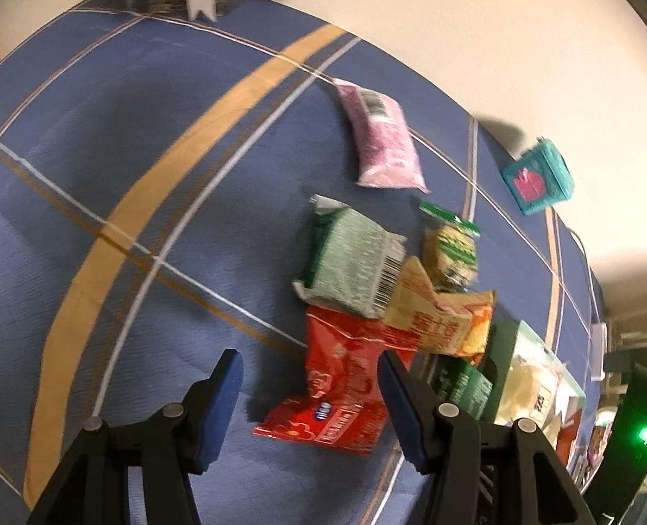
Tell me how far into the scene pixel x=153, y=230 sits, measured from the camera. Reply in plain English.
Seen from the camera, pixel x=153, y=230 lies at a depth of 14.7 cm.
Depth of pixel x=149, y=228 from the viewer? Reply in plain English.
The camera sees pixel x=149, y=228 at a depth of 14.6 cm.
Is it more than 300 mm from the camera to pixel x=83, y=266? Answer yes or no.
No
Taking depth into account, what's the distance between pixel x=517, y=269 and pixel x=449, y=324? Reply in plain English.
A straight line from pixel x=517, y=269 to pixel x=449, y=324 would be 18.6 cm long.
